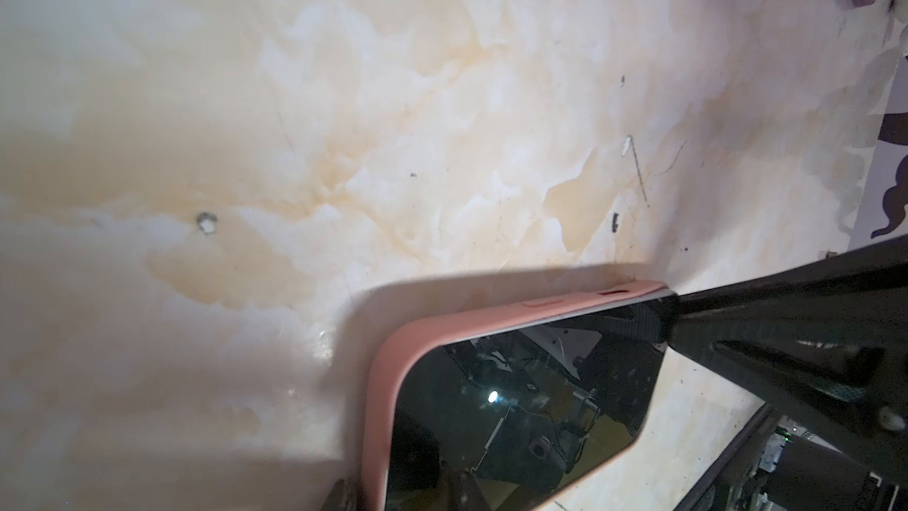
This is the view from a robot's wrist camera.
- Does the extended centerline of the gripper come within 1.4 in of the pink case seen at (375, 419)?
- Yes
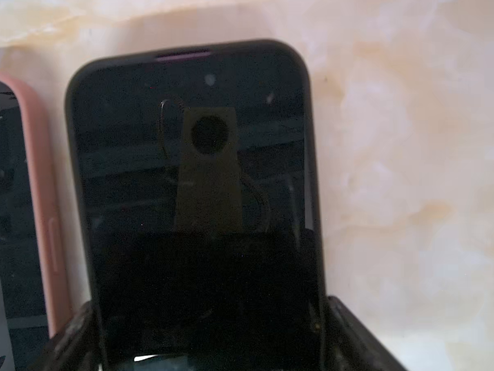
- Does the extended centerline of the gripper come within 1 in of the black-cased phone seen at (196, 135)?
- No
